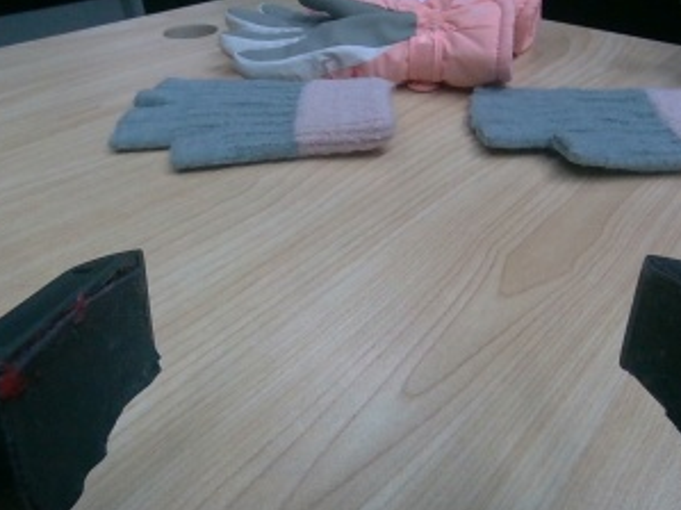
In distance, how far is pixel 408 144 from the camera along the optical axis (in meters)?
0.28

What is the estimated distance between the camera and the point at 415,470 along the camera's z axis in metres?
0.13

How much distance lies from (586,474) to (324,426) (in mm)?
71

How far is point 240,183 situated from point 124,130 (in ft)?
0.28

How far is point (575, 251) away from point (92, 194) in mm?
222

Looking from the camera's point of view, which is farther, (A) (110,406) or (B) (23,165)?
(B) (23,165)

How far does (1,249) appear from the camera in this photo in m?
0.21

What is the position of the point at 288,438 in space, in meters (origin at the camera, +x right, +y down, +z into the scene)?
(-0.015, 0.052, 0.139)

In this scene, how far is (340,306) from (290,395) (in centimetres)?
4.0

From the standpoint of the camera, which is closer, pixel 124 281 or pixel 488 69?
pixel 124 281

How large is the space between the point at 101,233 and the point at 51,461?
0.553ft

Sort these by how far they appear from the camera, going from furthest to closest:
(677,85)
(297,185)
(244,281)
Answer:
(677,85), (297,185), (244,281)

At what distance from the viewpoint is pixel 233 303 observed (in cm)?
18.1

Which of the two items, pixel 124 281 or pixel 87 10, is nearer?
pixel 124 281

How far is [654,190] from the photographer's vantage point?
238mm

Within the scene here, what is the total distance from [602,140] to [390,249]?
14.0 centimetres

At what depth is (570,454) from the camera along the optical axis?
13.4 centimetres

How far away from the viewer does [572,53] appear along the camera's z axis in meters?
0.40

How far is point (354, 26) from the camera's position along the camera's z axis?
32.7 cm

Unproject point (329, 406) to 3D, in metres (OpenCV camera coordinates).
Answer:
(-0.003, 0.045, 0.147)

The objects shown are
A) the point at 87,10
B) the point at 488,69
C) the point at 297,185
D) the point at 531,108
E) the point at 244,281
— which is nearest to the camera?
the point at 244,281

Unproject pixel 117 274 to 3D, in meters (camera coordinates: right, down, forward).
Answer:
(-0.036, 0.003, 0.080)

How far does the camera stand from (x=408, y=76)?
0.33 meters
